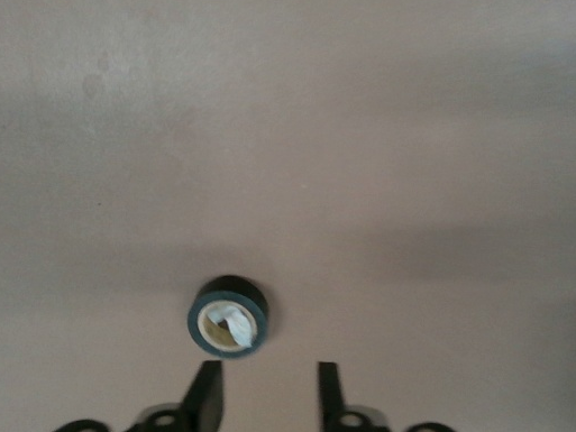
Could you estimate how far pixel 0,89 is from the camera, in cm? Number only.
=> 26.2
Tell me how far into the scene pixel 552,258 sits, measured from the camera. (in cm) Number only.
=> 25.6
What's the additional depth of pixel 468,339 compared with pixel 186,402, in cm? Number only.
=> 15.0
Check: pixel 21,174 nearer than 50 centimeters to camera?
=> yes
